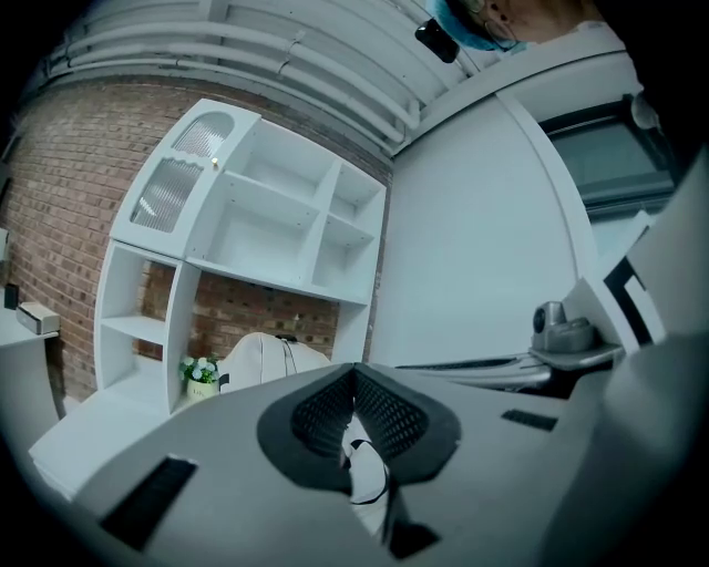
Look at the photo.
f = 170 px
- Looking at this photo, what's the depth of pixel (x=297, y=296) in m? Answer in JSON.
- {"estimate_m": 0.847}
- Would you say pixel (x=198, y=281) or pixel (x=398, y=246) is farther from the camera? Answer in JSON.
- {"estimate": "pixel (x=398, y=246)"}
- How far does pixel (x=501, y=312) lie from the point of view of this shot in m? Answer in JSON.
- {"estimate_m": 0.524}
- How far is pixel (x=422, y=212) from me, looking through this camera in m? Answer in JSON.
- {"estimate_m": 0.992}
- How far into the scene is pixel (x=239, y=285), counting from the camera in m? Answer in JSON.
- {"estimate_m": 0.689}
- Estimate the real-world distance between pixel (x=297, y=296) and pixel (x=472, y=266). Report lengths in m. Answer in JSON.
- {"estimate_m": 0.865}
